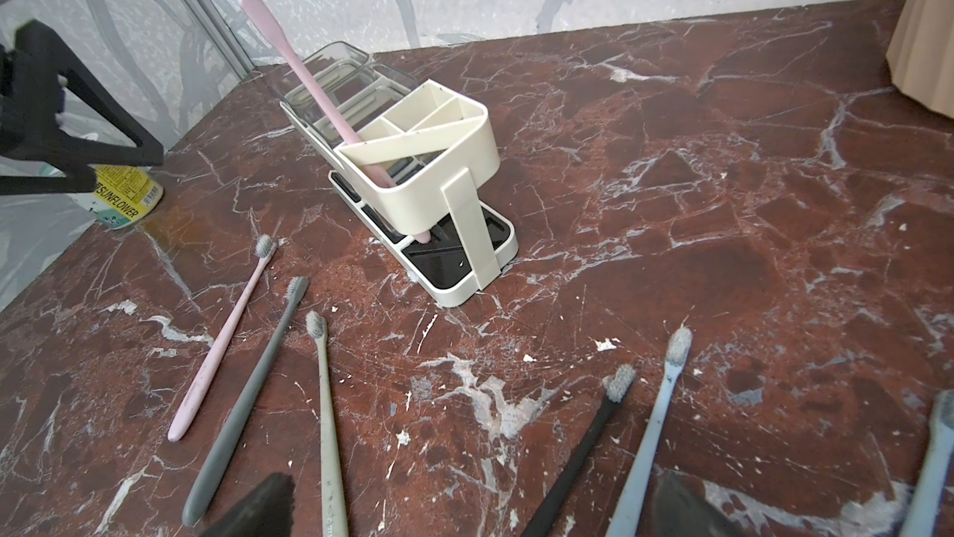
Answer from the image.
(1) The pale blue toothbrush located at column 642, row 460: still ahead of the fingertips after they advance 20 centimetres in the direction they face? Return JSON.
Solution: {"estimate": false}
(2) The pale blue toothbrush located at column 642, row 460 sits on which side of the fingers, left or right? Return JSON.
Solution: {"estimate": "right"}
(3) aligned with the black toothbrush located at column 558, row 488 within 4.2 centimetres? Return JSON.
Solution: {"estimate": false}
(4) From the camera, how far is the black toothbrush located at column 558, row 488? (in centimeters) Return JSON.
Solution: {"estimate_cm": 19.7}
